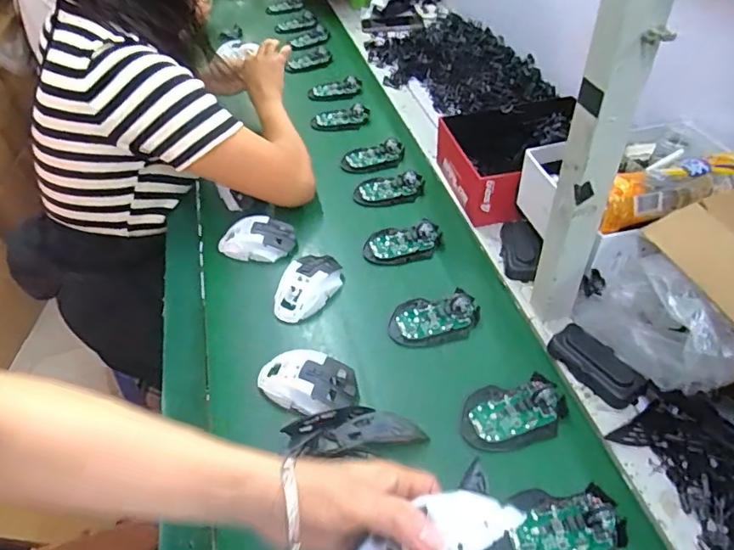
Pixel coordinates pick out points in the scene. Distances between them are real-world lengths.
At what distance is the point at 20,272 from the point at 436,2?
1.152 m

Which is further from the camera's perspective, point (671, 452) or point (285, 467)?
point (671, 452)

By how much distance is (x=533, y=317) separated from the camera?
65.5cm

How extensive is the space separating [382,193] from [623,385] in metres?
0.451

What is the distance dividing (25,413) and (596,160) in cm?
48.6

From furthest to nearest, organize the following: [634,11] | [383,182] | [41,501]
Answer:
[383,182] → [634,11] → [41,501]

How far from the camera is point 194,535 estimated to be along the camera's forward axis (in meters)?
0.489

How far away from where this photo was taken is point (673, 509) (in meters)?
0.482

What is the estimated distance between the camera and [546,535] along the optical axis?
465 millimetres

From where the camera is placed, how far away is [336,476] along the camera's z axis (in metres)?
0.317

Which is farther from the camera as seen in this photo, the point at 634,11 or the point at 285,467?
the point at 634,11

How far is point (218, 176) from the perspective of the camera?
78.9 cm

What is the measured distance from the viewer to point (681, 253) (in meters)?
0.529

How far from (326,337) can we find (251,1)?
1.216m

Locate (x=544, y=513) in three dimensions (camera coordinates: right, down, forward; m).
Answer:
(0.166, 0.222, 0.480)

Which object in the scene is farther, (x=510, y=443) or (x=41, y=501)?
(x=510, y=443)

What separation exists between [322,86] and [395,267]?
557 millimetres

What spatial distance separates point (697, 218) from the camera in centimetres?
52.5

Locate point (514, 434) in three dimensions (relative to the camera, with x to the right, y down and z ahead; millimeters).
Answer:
(155, 167, 540)

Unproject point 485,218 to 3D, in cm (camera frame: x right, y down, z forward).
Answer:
(17.6, -8.4, 76.5)

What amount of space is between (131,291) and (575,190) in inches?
30.40

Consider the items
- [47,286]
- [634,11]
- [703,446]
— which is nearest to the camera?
[634,11]

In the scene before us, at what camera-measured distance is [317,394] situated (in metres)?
0.563
